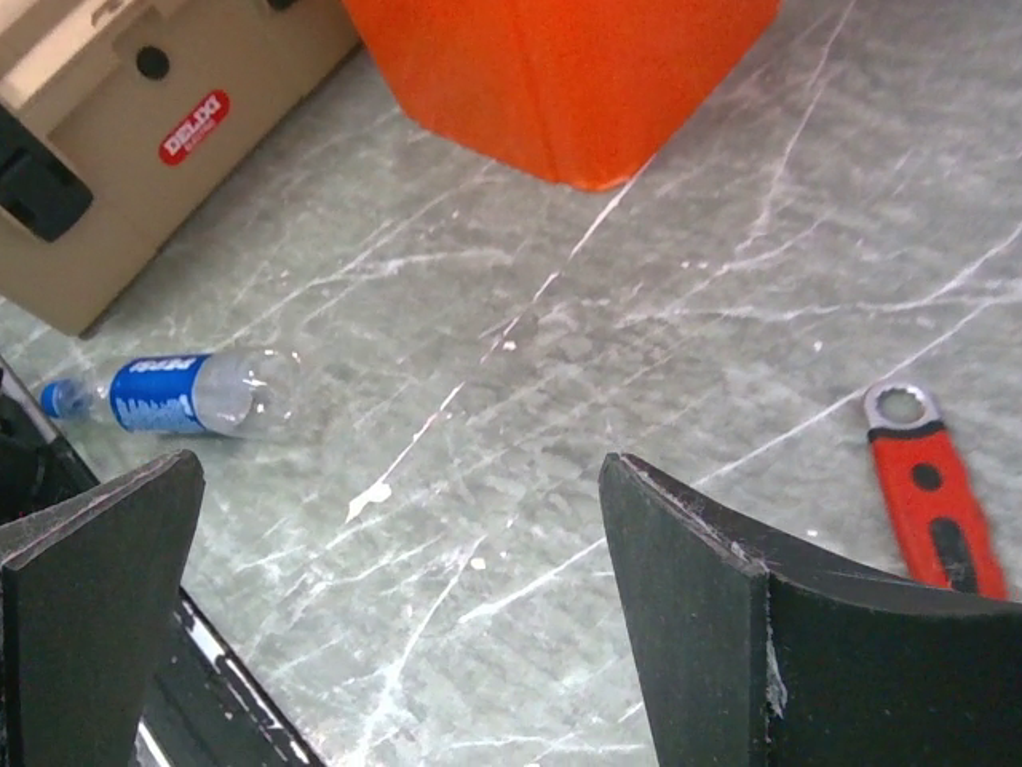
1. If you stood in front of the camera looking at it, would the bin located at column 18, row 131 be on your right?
yes
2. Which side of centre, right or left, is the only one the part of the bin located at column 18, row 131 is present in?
left
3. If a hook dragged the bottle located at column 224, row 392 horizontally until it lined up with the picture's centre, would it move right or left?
right
